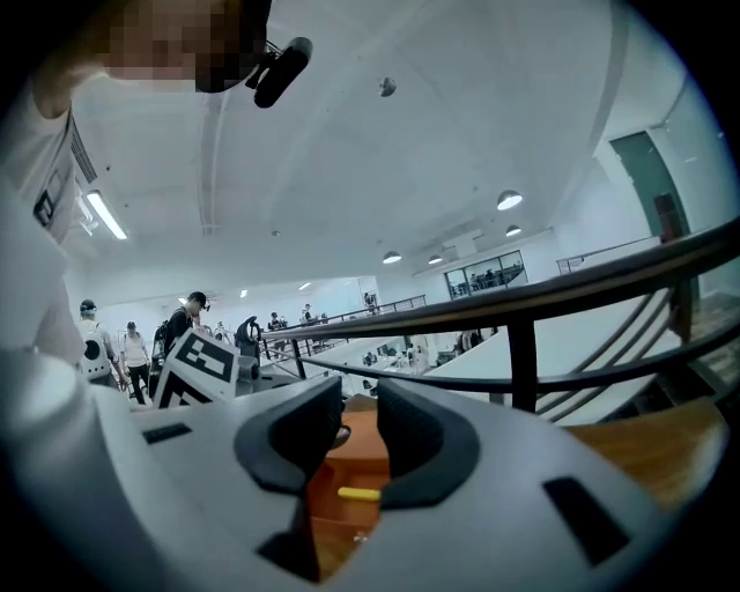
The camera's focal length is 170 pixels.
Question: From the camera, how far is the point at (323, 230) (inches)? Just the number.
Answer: 173.9

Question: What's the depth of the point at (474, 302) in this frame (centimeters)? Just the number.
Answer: 34.4

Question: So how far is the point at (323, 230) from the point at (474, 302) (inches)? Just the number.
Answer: 181.4

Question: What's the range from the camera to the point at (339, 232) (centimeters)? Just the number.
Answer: 467.2

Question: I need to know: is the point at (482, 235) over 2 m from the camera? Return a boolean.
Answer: true

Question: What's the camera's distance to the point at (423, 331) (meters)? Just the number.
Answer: 0.456

